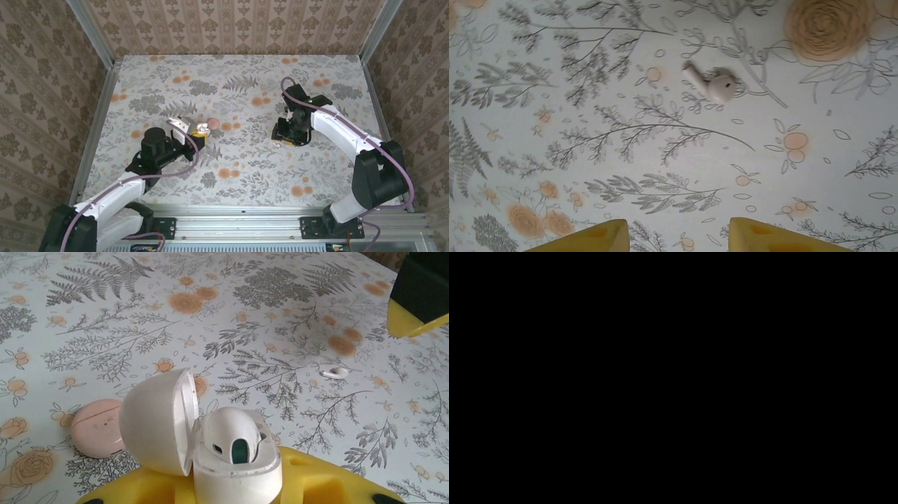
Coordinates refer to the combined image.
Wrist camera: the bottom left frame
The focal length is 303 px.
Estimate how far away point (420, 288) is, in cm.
24.0
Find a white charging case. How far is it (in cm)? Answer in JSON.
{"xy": [232, 476], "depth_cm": 5.9}
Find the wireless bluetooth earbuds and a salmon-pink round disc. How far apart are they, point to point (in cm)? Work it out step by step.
Wireless bluetooth earbuds: at (232, 437), depth ≈ 6.4 cm
Salmon-pink round disc: at (96, 428), depth ≈ 23.2 cm
Offset in the image plane ≈ 11.2 cm
Depth offset = 23.2 - 6.4 = 16.8 cm
Total distance = √(offset in the image plane² + depth offset²) = √(11.2² + 16.8²) = 20.2 cm
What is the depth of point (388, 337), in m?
0.455
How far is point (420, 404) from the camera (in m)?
0.361
